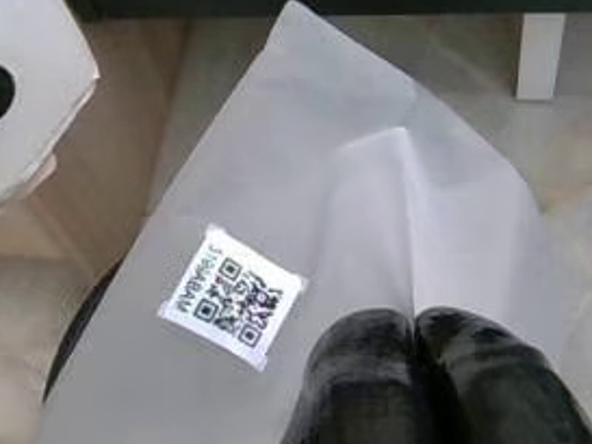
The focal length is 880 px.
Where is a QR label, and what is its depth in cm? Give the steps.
Location: (237, 297)
Opposite edges: (188, 271), (281, 326)
Size in the image = √((281 − 188)² + (326 − 271)²) = 108 px
Actual size ≈ 1.6 cm
Distance = focal length × actual size / size in the image = 880 × 1.6 / 108 = 13.0 cm
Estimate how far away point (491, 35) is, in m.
0.944
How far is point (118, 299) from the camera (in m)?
0.131
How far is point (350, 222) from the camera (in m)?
0.127
